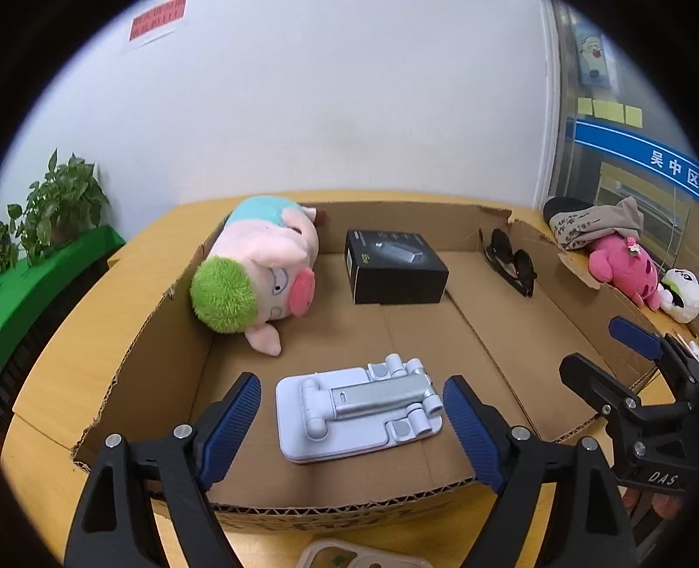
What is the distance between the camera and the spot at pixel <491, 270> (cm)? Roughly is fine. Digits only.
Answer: 36
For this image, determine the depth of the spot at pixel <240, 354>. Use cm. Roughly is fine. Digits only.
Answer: 22
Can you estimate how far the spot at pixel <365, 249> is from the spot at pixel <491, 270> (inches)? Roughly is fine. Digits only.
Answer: 8
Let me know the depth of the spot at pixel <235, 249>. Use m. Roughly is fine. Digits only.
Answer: 0.19
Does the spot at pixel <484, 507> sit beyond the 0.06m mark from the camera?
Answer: yes
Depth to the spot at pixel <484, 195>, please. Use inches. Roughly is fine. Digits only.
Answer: 32
